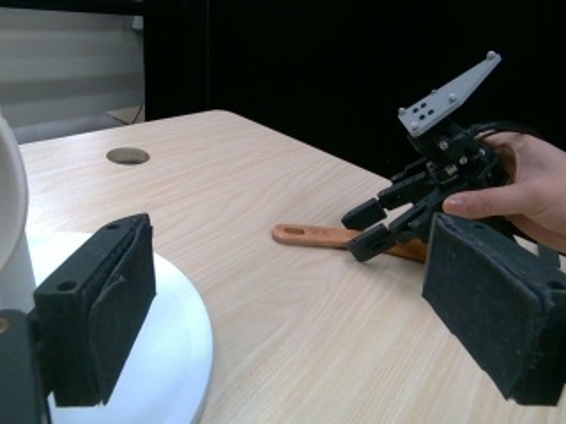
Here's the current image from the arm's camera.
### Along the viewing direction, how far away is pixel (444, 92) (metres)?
Roughly 0.305 metres.

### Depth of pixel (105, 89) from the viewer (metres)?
Somewhere near 1.546 metres.

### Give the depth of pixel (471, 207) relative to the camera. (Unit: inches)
Looks like 11.3 inches.

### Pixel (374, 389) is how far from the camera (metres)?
The depth is 0.243 metres.

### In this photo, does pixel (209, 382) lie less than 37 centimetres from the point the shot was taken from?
yes

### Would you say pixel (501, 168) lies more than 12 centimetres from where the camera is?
yes

